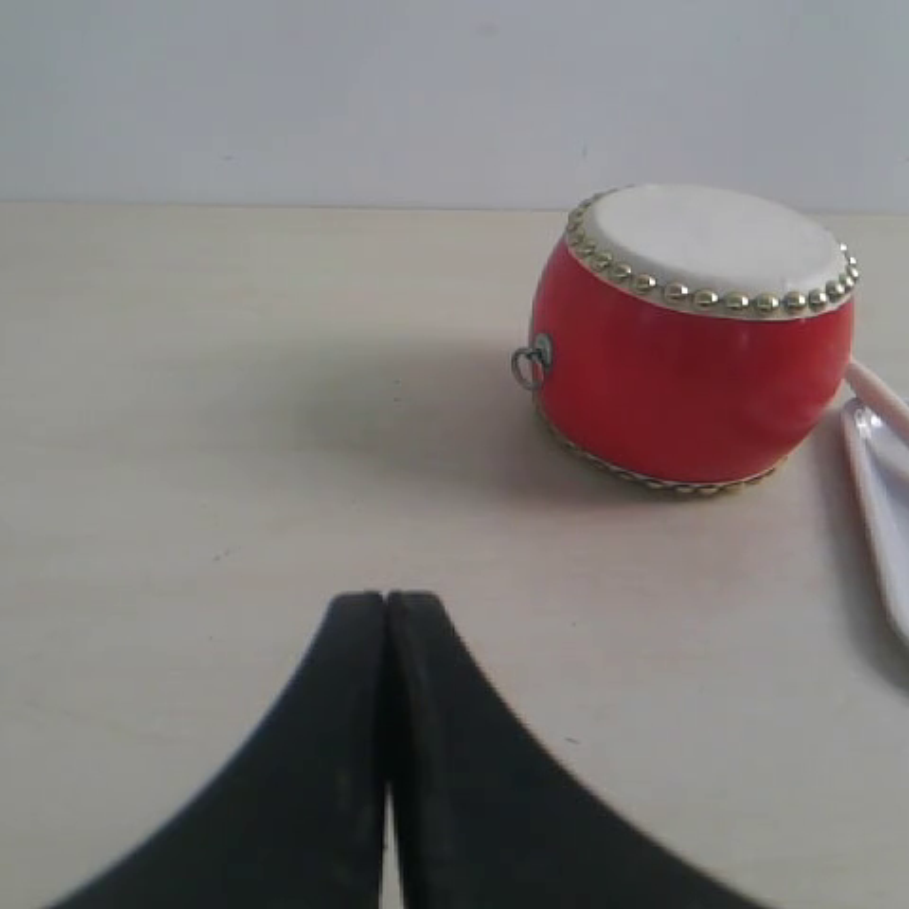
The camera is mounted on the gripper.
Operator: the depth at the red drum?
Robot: 37.7 cm
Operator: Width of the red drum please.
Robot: 13.2 cm
